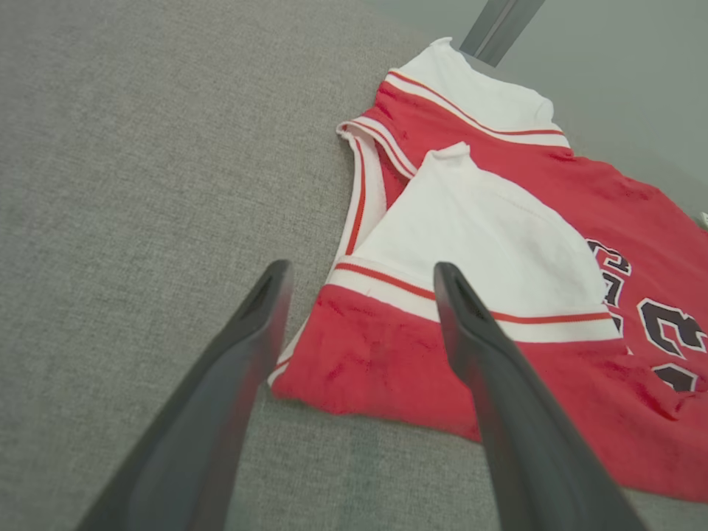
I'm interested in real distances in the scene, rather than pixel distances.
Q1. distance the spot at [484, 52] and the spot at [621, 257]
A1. 0.536 metres

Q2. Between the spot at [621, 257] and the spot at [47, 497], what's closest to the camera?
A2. The spot at [47, 497]

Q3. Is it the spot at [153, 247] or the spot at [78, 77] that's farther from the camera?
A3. The spot at [78, 77]

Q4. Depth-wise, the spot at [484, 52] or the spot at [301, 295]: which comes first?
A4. The spot at [301, 295]

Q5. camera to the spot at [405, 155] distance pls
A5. 0.214 metres

